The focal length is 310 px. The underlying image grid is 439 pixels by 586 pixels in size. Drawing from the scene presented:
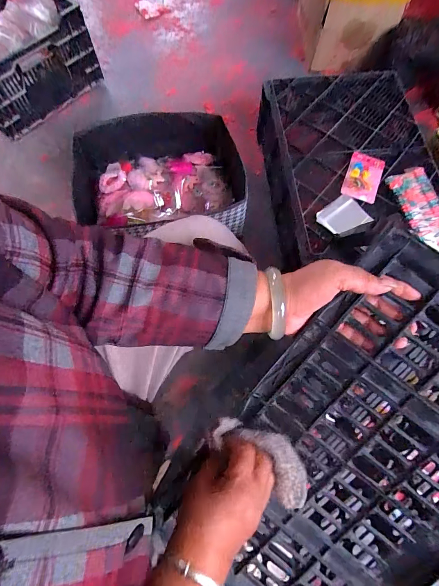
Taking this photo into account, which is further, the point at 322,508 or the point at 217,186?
the point at 217,186

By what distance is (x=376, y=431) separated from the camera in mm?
341

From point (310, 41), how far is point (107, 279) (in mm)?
1244

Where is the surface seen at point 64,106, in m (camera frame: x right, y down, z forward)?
(-0.533, -0.642, 1.050)

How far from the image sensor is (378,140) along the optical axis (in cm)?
80.5

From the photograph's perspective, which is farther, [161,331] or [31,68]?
[31,68]

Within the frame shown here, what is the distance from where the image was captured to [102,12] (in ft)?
4.842

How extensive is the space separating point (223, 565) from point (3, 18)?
5.136ft

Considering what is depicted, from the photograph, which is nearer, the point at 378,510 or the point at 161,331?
the point at 161,331

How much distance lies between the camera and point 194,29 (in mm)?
1224

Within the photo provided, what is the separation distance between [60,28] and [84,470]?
1272mm

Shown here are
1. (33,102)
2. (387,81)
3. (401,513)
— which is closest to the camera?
(401,513)

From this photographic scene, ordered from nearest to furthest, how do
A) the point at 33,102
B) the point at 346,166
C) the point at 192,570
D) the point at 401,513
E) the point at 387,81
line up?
the point at 192,570, the point at 401,513, the point at 346,166, the point at 387,81, the point at 33,102

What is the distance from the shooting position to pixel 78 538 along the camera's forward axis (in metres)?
0.176

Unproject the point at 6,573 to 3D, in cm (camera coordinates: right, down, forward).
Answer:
(-10.0, 13.2, 15.0)

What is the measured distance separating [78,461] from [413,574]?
1.293 ft

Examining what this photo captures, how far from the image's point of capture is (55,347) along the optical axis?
8.19 inches

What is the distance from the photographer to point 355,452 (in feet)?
1.145

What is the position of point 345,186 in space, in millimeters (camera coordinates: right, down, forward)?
(296, -251, 734)

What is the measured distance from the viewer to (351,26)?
3.301 feet

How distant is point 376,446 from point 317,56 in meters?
1.274

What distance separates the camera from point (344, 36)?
3.436 ft

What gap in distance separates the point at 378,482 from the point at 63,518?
0.323m
